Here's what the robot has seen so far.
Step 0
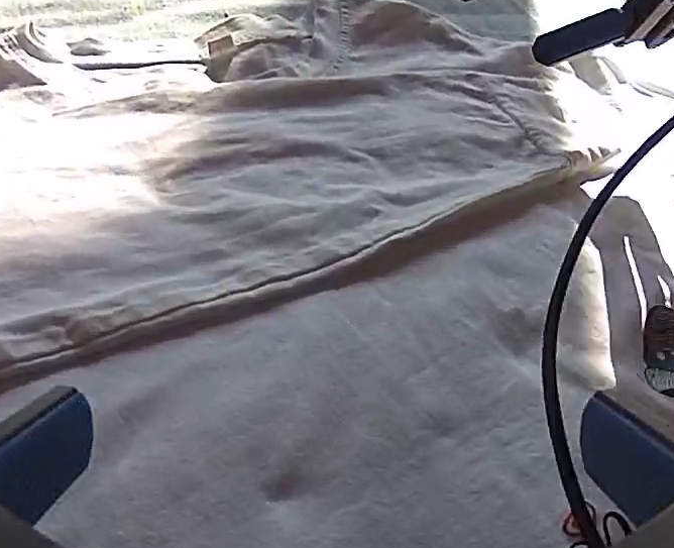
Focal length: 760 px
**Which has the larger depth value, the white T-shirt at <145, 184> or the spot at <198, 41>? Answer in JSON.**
{"value": "spot at <198, 41>"}

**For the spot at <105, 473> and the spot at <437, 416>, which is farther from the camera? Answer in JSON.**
{"value": "spot at <437, 416>"}

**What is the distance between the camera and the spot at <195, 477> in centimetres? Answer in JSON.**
{"value_cm": 20.9}

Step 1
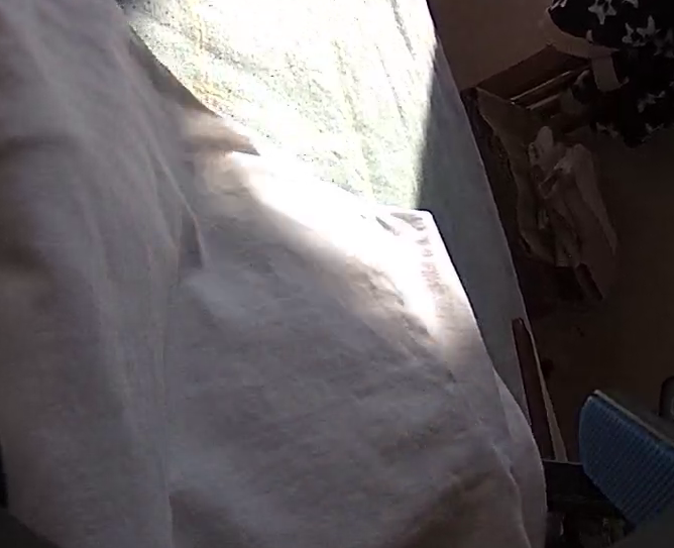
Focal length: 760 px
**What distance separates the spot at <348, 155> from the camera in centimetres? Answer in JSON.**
{"value_cm": 40.4}

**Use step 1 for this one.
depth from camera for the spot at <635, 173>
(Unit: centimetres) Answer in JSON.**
{"value_cm": 144.9}

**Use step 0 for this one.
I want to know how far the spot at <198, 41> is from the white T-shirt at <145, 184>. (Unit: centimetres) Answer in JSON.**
{"value_cm": 12.8}

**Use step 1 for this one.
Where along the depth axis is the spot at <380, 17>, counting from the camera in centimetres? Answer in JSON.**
{"value_cm": 53.1}

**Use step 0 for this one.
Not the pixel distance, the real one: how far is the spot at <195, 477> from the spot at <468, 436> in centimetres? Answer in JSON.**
{"value_cm": 9.0}

